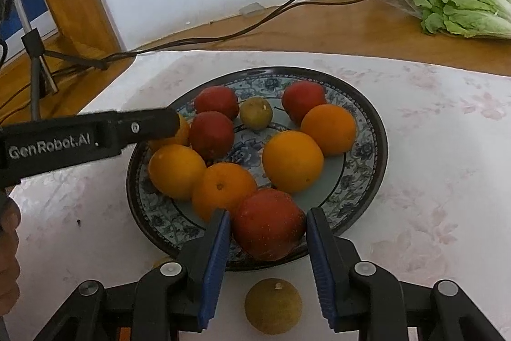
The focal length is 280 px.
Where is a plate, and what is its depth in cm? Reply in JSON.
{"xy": [365, 111], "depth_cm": 18.4}
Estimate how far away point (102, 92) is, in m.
0.320
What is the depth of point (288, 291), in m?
0.109
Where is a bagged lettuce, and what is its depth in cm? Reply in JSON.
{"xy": [470, 7], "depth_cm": 26.7}
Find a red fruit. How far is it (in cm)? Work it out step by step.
Pixel: (269, 223)
Edges: (246, 198), (290, 252)
Apparent span = √((290 − 246)² + (252 − 198)²) = 70 px
Real span ≈ 3.0 cm
Distance = focal length × real span ÷ apparent span = 280 × 3.0 ÷ 70 = 12.0 cm
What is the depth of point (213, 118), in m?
0.181
